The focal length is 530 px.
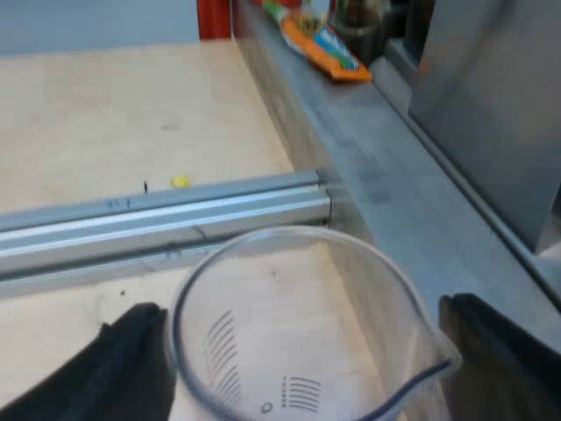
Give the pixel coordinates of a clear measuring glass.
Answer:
(298, 333)

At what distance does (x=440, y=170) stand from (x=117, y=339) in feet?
0.63

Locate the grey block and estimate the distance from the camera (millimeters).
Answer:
(386, 175), 249 millimeters

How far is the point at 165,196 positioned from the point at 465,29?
161 millimetres

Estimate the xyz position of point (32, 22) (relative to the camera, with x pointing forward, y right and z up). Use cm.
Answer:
(86.9, -41.3, 32.8)

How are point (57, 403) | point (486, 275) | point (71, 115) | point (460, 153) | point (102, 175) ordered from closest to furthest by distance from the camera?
point (57, 403) < point (486, 275) < point (460, 153) < point (102, 175) < point (71, 115)

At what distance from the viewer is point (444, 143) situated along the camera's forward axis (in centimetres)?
26.3

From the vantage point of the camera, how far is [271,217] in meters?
0.27

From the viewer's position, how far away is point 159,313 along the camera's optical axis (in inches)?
4.54

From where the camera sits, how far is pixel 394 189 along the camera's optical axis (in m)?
0.24

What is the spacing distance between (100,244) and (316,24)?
200mm

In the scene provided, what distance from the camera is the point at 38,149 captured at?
345 mm

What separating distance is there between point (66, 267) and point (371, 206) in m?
0.15

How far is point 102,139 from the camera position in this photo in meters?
0.36

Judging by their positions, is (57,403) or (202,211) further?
(202,211)

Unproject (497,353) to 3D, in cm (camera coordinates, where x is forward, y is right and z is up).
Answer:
(8.9, 3.5, -2.1)

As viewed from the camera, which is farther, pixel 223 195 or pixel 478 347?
pixel 223 195

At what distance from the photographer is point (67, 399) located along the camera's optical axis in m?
0.08

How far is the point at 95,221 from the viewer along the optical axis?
25.3 cm

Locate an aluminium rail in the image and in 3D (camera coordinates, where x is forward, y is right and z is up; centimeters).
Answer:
[166, 210], at (26.0, -5.9, 0.6)

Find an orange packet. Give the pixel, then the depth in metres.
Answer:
(324, 44), 0.330 metres
